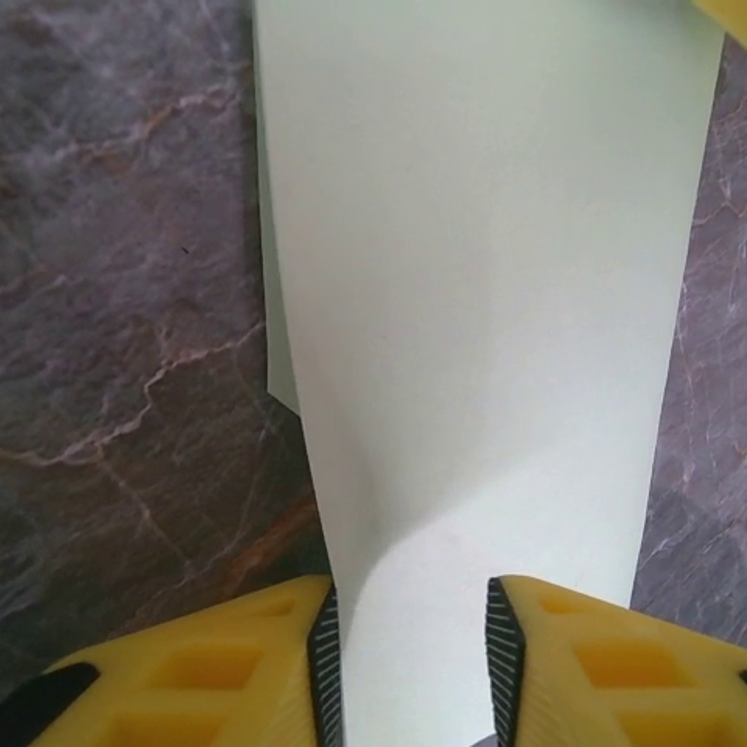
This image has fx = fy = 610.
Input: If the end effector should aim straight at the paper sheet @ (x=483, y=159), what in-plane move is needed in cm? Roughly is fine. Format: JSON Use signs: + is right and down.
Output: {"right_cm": 1, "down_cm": -6}
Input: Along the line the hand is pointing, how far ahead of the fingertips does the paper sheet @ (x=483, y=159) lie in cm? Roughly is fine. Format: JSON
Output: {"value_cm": 3}
